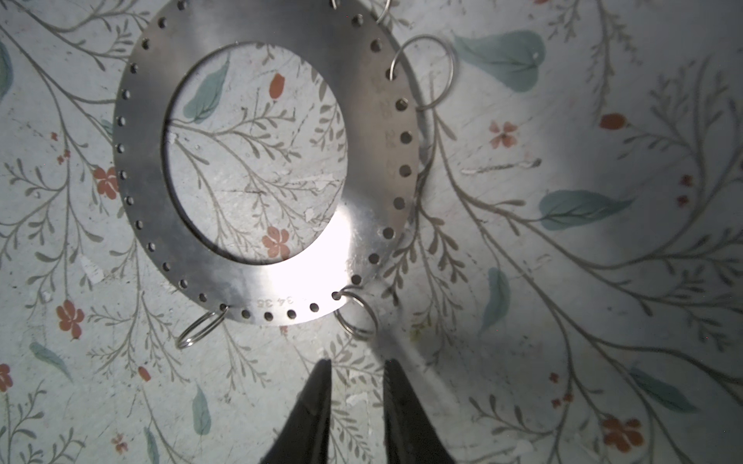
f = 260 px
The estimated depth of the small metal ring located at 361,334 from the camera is 12 cm.
